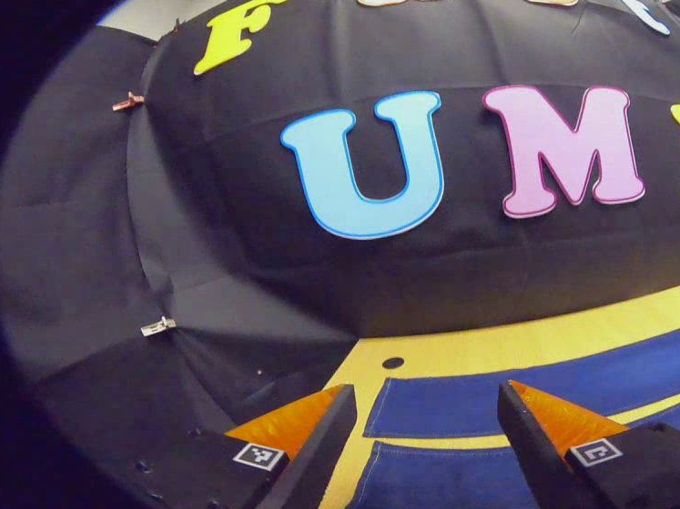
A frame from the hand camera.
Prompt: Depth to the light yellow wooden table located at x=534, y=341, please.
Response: 50.6 cm

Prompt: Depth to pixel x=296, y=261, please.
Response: 63.9 cm

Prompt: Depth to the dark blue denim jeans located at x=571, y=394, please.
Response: 30.8 cm

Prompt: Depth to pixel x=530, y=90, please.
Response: 36.7 cm

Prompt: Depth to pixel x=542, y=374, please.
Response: 39.2 cm

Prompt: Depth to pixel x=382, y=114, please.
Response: 47.4 cm

